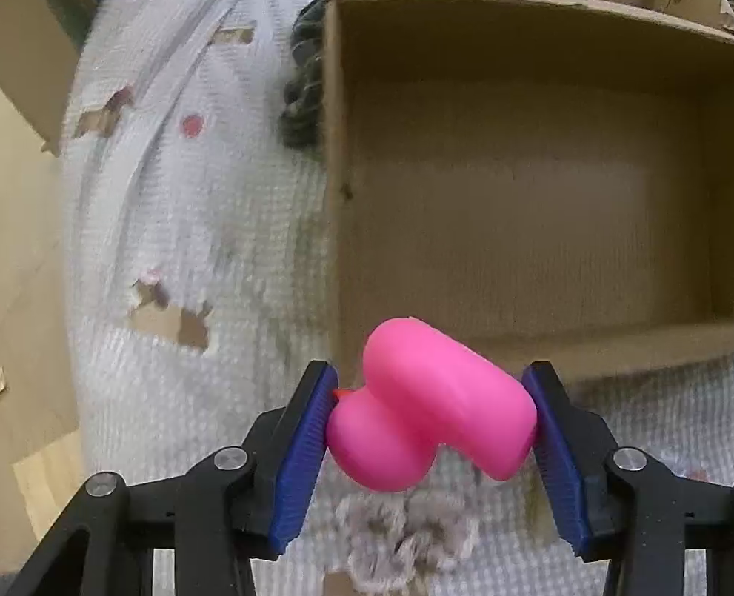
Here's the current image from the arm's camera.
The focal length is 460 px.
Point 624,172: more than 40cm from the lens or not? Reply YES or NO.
NO

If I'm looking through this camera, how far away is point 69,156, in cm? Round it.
36cm

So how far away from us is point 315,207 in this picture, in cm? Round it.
31cm

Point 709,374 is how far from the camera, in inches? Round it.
10in

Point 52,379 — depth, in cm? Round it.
83cm

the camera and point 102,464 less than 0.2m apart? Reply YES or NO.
NO

